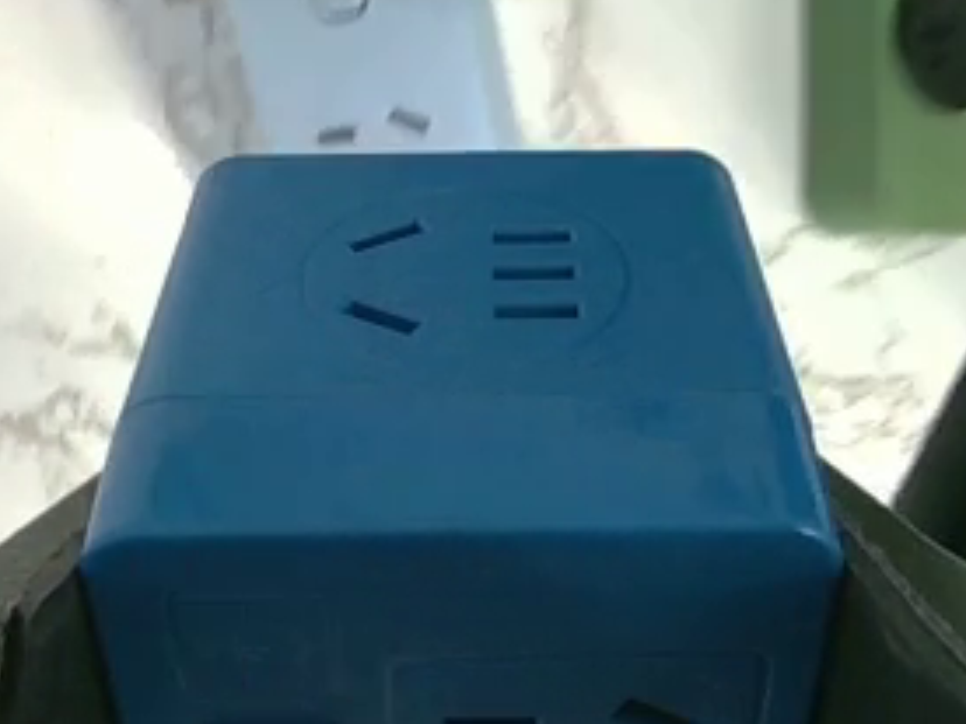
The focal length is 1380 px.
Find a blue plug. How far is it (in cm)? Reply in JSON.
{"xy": [460, 550], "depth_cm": 10.4}
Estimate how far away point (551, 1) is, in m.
0.319
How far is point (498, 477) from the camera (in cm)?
10.8
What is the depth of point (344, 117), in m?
0.248
